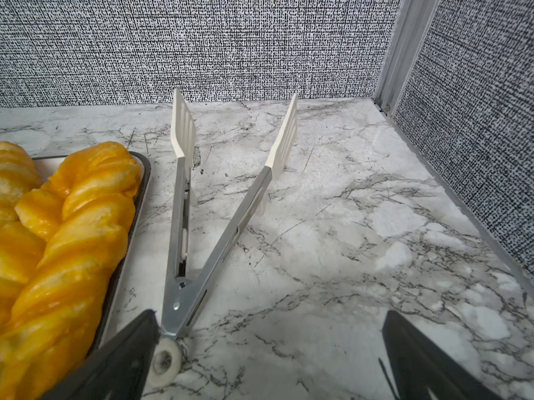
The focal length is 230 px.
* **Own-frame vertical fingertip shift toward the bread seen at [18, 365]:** Down
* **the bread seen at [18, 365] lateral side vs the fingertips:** Left
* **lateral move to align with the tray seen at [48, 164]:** Left 10.0 inches
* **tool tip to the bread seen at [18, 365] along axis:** 0.2 inches
